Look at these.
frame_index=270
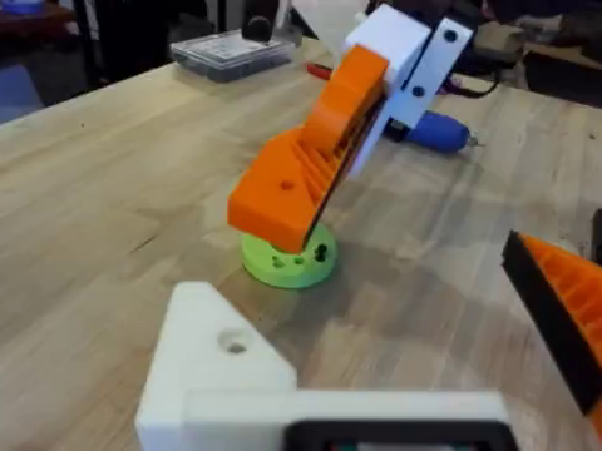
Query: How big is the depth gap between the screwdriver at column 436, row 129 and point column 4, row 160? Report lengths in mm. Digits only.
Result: 103
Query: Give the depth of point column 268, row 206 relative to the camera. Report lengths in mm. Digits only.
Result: 206
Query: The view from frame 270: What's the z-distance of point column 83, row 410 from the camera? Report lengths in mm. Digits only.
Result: 292
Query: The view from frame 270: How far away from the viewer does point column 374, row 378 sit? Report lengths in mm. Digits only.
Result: 334
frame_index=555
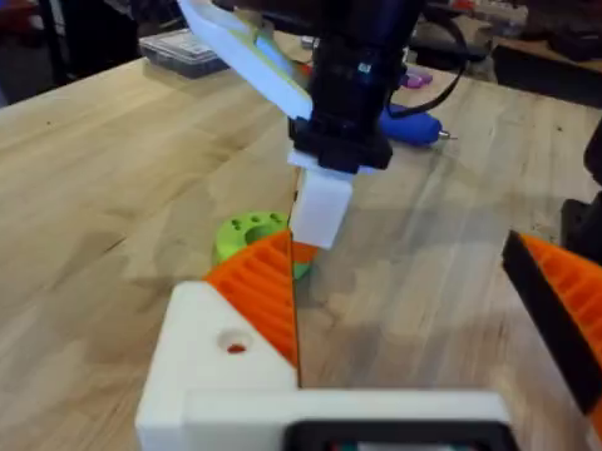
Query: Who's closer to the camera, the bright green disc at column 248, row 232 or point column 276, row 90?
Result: point column 276, row 90
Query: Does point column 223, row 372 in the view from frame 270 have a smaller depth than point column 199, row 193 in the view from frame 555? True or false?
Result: true
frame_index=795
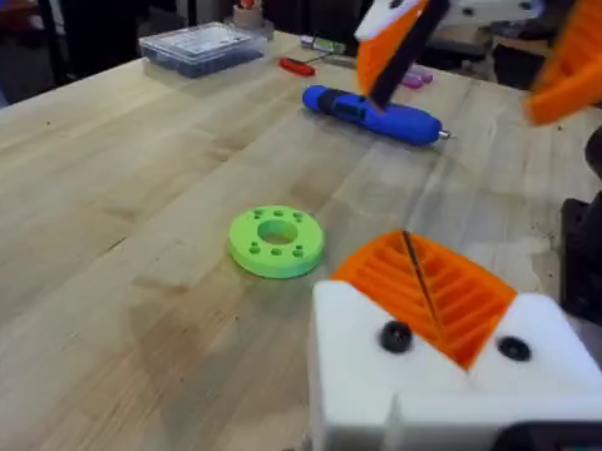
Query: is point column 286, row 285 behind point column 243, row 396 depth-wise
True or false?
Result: true
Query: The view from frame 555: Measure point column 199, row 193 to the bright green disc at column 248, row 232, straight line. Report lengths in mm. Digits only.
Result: 104
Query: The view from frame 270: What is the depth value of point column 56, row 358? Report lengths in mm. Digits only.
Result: 320
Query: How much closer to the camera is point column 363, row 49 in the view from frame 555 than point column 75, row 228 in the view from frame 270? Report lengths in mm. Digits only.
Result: 148
